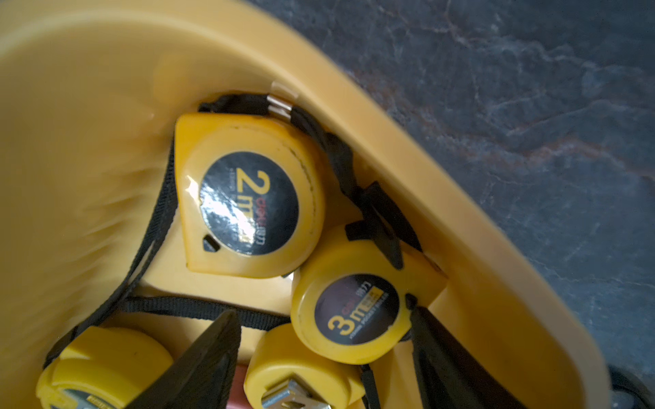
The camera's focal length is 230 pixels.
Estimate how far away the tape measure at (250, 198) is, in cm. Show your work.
True span ~ 5.4 cm
Opposite edges: (250, 115), (250, 277)
Apparent span = 277 - 115 = 162 px
Distance = focal length * true span / apparent span = 230 * 5.4 / 162 = 7.7 cm
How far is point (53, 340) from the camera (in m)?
0.12
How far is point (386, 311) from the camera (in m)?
0.09
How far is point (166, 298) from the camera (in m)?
0.13
